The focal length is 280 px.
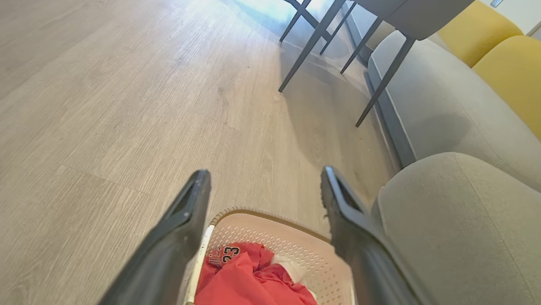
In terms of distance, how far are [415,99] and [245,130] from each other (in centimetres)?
79.1

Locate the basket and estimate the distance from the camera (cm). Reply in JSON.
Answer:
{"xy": [303, 238], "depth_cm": 55.3}

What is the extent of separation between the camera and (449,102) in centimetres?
101.8

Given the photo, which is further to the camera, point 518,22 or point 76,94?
point 518,22

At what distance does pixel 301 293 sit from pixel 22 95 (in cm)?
75.6

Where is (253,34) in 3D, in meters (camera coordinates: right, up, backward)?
(-0.085, 0.591, -1.353)

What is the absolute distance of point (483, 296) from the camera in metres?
0.448

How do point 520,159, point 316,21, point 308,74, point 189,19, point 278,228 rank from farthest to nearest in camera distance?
point 316,21, point 308,74, point 189,19, point 520,159, point 278,228

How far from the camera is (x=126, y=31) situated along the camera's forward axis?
927 mm

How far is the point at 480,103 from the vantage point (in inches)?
40.93

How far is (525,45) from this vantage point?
156.8 cm

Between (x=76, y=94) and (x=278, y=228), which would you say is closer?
(x=278, y=228)

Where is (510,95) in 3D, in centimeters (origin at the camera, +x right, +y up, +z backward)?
(138.0, 32.5, -151.5)

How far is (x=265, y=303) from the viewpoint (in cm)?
47.7

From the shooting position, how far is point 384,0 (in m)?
0.865

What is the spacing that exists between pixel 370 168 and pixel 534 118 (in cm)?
106.1

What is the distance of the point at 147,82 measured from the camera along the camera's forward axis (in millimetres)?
821

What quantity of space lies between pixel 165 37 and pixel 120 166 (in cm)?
60.9
